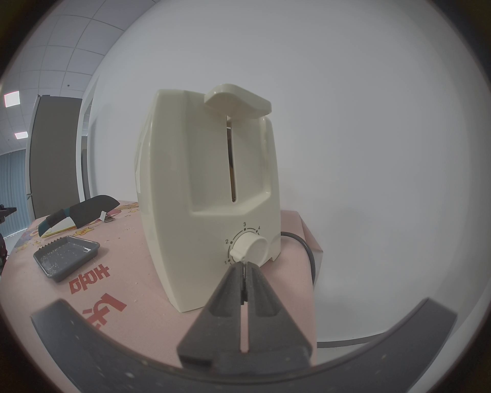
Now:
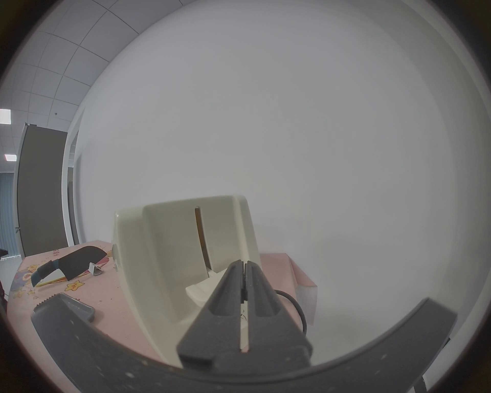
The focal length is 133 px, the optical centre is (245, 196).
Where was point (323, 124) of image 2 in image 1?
[346, 90]
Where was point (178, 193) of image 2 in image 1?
hidden
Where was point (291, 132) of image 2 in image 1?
[314, 93]
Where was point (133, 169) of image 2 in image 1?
hidden
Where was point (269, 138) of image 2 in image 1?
[292, 96]
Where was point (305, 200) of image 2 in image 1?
[322, 159]
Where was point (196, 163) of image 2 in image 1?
hidden
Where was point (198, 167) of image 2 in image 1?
hidden
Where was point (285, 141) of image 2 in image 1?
[308, 100]
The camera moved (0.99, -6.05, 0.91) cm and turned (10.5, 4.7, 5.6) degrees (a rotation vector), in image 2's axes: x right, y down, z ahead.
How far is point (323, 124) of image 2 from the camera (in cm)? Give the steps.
In image 1: (346, 90)
Lens distortion: too large to triangulate
Depth by eye ~ 27.9 cm
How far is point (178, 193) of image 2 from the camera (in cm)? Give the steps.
In image 1: hidden, so can't triangulate
Depth by eye ~ 38.9 cm
